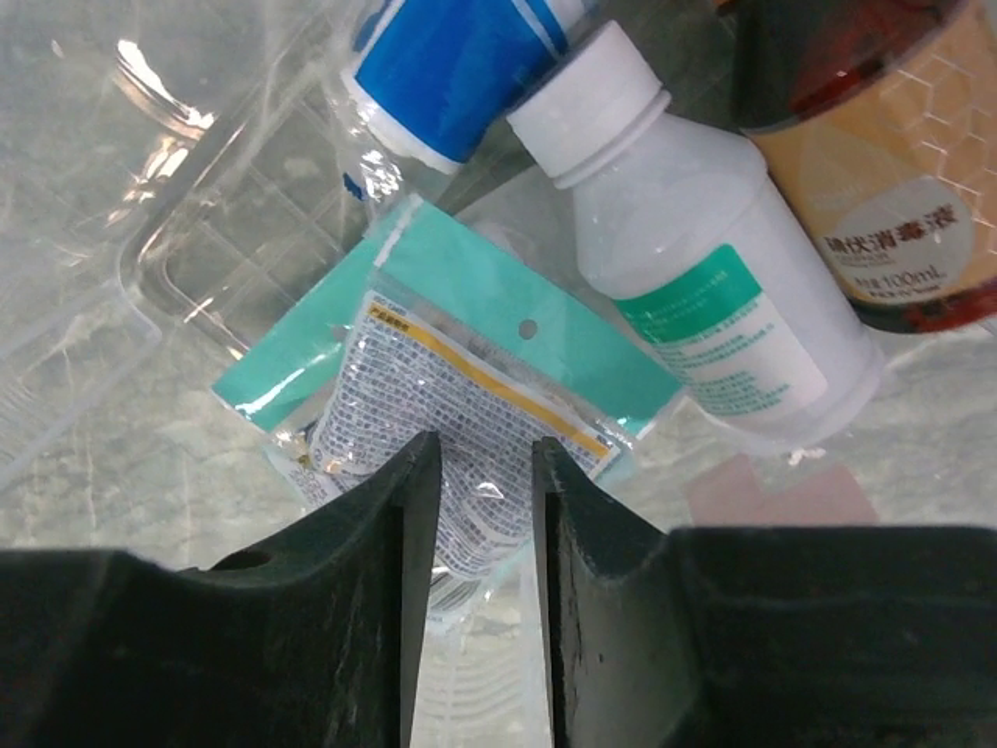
Q: how far the lid @ (x=608, y=84) from gripper fingers
A: ~8.2 cm
